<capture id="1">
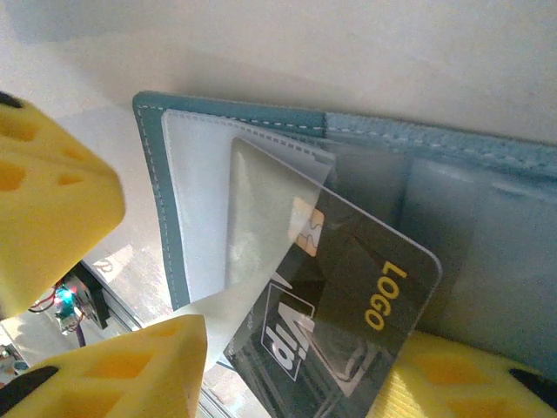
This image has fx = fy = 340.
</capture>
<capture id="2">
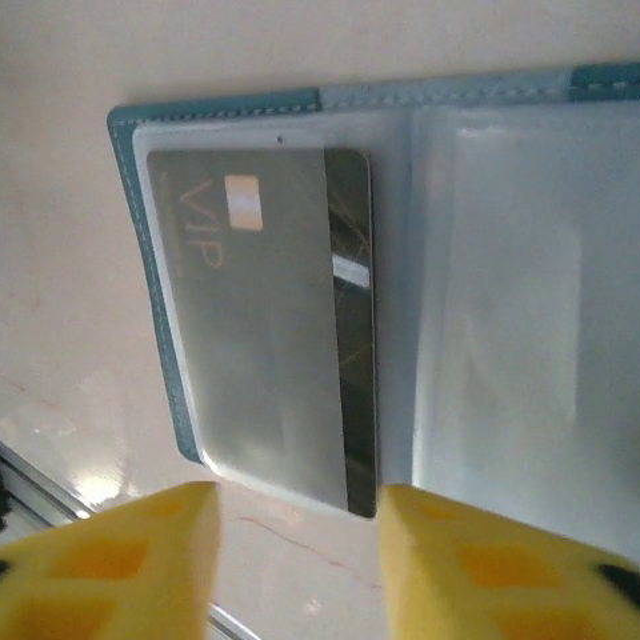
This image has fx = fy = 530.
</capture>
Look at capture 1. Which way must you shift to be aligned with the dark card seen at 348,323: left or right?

Right.

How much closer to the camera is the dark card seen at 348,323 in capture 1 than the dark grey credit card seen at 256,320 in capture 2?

5.0cm.

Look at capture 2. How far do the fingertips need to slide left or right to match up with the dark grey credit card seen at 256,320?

1.0cm left.

